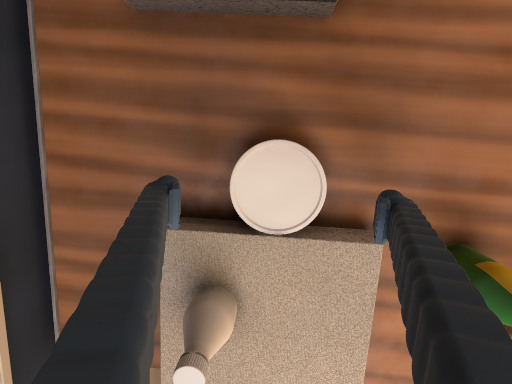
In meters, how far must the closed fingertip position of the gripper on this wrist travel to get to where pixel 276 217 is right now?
0.06

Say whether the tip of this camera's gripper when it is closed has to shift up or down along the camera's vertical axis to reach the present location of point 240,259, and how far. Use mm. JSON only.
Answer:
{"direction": "down", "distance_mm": 69}

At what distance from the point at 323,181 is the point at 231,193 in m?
0.11

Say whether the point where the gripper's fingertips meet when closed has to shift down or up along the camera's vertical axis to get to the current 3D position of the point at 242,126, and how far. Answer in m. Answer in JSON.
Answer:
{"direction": "up", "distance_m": 0.099}

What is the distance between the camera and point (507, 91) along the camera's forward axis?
14.26 inches

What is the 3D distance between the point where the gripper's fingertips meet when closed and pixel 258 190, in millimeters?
56

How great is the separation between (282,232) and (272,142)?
0.11 metres

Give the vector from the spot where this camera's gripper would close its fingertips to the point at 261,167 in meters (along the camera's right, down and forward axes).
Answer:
(-0.014, -0.042, 0.046)

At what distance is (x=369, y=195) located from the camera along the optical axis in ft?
1.30

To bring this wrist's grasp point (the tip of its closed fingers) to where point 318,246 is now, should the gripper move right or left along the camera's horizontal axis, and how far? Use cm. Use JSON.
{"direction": "right", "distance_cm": 5.4}

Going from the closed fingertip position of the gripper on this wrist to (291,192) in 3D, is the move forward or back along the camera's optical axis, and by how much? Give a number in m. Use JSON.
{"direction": "forward", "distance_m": 0.050}

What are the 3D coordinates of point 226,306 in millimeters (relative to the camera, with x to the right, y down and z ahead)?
(-34, 132, 343)

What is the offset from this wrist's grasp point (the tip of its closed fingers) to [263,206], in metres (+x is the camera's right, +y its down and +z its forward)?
(-0.012, 0.004, 0.055)

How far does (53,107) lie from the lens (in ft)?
1.30

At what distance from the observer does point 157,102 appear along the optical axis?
0.39m

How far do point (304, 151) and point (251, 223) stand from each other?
10.6cm

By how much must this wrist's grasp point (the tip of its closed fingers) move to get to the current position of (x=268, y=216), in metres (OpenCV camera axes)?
(-0.005, 0.016, 0.057)

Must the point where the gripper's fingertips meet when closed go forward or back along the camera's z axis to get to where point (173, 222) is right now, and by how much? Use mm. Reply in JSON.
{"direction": "back", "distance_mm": 35}

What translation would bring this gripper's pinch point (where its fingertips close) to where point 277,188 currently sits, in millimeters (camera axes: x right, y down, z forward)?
(5, -17, 50)

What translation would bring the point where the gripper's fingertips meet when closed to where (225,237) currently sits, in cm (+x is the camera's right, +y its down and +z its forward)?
(-5.7, 4.2, 5.8)
